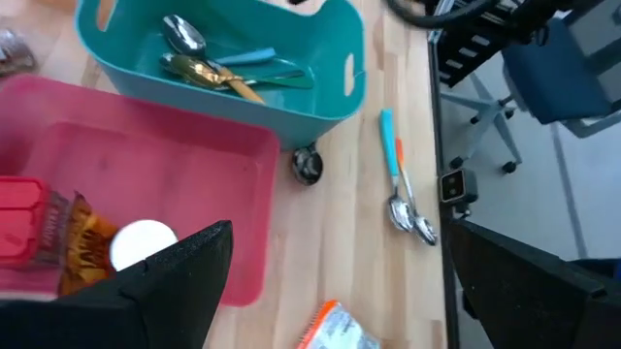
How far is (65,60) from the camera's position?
14.27 inches

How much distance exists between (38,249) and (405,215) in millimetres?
383

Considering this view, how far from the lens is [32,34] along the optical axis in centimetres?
36.0

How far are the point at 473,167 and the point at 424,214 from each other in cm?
141.8

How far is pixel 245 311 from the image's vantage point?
0.340m

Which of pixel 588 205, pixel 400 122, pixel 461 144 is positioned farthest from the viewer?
pixel 588 205

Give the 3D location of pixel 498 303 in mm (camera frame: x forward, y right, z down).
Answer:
(82, 49, 33)

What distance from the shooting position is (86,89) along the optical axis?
0.298 metres

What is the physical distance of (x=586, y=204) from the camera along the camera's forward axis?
6.238 ft

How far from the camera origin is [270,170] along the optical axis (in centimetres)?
35.0

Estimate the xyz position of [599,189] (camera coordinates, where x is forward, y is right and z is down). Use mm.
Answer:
(1990, 1830, 77)

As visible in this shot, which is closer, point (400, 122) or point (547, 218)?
point (400, 122)

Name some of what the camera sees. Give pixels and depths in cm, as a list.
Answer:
- red packet (23, 233): 23.0 cm

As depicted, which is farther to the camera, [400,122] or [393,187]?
[400,122]

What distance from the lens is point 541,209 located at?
5.772 feet

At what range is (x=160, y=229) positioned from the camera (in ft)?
0.768

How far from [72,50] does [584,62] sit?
6.455 feet

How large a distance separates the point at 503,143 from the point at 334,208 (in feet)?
5.899
